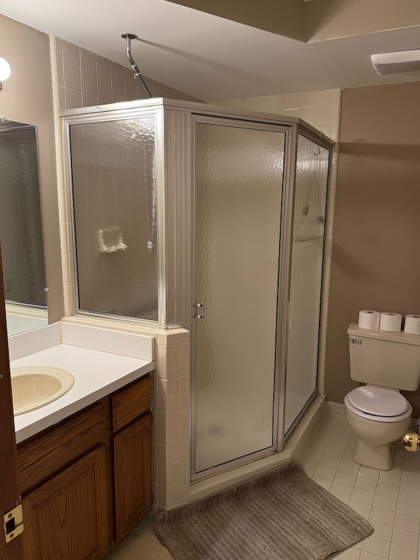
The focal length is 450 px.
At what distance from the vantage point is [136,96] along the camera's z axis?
253cm

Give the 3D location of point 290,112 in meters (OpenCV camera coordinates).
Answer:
(0.54, -1.12, 3.01)

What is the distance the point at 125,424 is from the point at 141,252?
75cm

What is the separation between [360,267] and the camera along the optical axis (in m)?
2.95

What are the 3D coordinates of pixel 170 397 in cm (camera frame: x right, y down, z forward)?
(-18, 54, 202)

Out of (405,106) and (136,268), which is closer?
(136,268)

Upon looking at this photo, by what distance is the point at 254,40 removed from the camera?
6.68 ft

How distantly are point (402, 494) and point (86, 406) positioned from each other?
5.87ft

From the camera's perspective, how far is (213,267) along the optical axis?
218 cm

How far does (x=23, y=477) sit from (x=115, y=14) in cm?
172

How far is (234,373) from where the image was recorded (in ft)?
7.68

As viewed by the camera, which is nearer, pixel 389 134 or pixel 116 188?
pixel 116 188

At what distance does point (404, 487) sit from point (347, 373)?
86 centimetres

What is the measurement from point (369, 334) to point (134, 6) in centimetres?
218

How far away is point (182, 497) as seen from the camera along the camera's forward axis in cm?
212

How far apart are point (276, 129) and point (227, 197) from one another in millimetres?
425

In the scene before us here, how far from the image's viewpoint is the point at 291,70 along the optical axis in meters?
2.47

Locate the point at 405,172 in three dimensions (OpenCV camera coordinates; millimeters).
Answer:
(1209, -667, 2761)

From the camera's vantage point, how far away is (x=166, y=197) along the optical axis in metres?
1.92

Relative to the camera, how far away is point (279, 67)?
2425mm

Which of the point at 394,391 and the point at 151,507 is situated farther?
the point at 394,391
